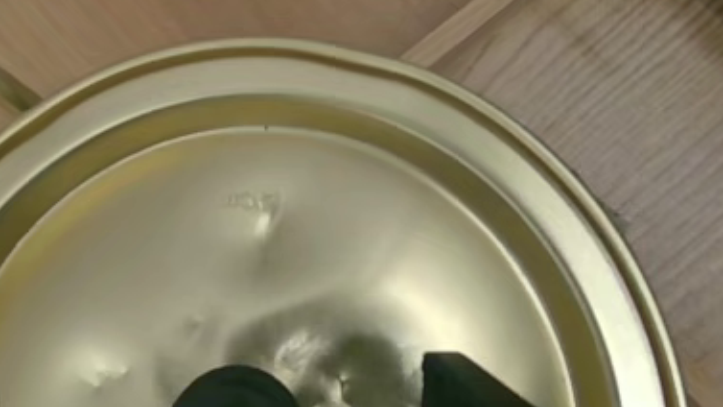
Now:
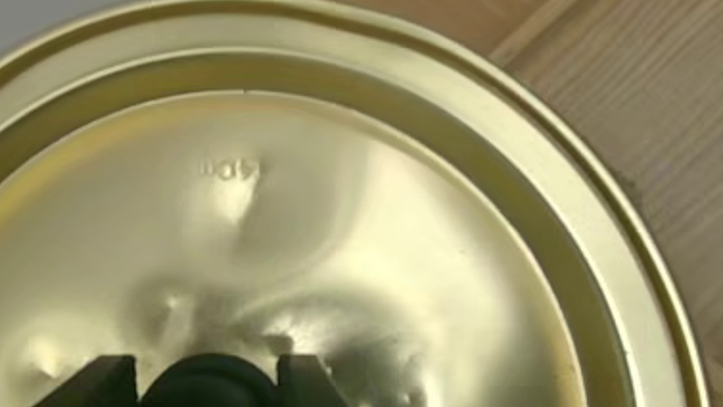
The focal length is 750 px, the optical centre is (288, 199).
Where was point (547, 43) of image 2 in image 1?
out of view
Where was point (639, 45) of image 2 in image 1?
out of view
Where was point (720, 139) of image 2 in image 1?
out of view
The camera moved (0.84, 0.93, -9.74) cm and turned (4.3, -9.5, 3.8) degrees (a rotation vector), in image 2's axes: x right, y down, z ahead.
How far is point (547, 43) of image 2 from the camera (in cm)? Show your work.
In image 1: out of view, so can't triangulate
Depth by eye ≈ 32.7 cm
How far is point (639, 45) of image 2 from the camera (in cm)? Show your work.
In image 1: out of view, so can't triangulate
Depth by eye ≈ 32.1 cm
